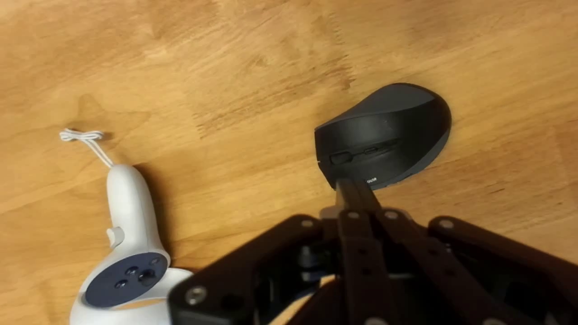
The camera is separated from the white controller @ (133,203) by 26.8 centimetres.
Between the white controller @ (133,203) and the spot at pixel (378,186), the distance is 19.3 centimetres.
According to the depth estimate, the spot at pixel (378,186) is 24.2 centimetres from the camera.
